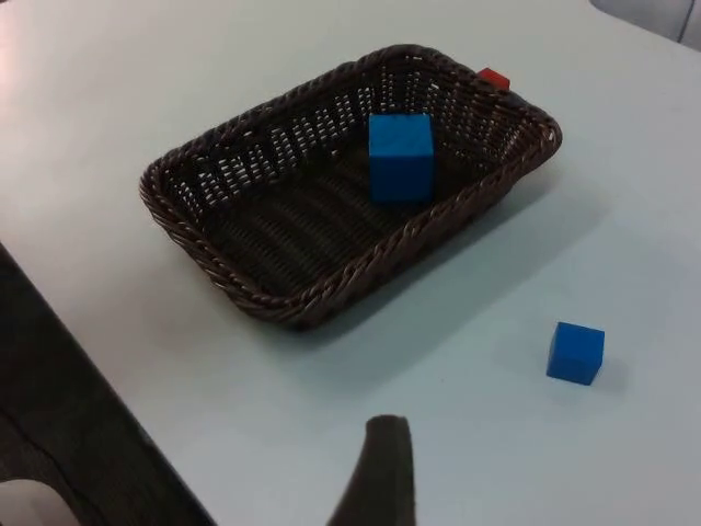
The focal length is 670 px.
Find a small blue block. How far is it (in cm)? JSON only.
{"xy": [575, 361], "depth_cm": 42.7}
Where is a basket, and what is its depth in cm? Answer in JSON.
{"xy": [261, 197], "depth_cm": 55.9}
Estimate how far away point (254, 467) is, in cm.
41.0
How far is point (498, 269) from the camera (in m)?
0.51
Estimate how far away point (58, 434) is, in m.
1.28
